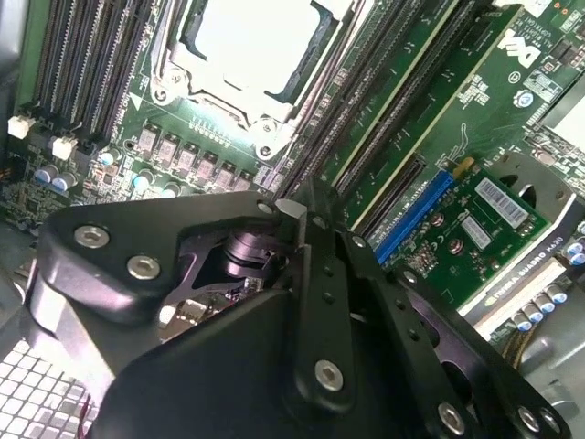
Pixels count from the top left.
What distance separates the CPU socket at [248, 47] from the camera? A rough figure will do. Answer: 15 cm.
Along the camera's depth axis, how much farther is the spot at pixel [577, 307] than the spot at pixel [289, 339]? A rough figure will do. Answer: 15 cm.
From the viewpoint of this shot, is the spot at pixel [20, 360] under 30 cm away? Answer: Yes.
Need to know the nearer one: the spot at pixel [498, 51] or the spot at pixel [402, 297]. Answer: The spot at pixel [402, 297].
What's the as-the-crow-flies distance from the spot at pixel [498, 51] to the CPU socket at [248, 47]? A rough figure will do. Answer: 11 cm.
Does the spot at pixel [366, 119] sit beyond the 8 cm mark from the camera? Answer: Yes.
